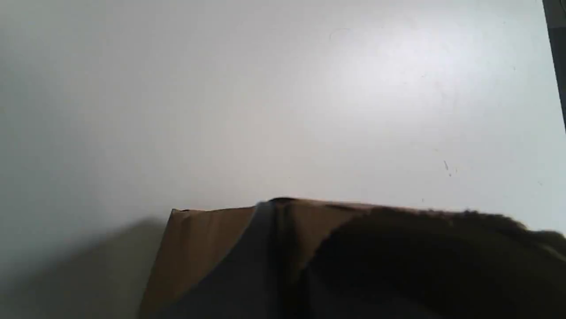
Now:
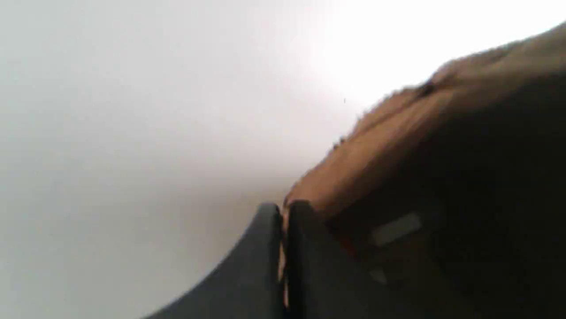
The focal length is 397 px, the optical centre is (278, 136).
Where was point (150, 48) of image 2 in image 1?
out of view
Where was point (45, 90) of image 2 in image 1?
out of view
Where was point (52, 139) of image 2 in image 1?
out of view
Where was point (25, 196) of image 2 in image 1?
out of view
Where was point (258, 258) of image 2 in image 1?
on the gripper
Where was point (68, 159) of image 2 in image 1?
out of view
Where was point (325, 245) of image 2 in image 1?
on the gripper
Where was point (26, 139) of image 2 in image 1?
out of view
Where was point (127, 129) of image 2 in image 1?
out of view
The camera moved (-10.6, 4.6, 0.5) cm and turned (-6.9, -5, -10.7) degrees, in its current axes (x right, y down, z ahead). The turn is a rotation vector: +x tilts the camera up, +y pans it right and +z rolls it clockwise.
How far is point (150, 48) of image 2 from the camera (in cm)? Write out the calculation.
Match in image 1: out of view, so can't triangulate
Depth by eye ≈ 28.2 cm
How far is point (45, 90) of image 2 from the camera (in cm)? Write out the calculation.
Match in image 1: out of view, so can't triangulate
Depth by eye ≈ 26.4 cm
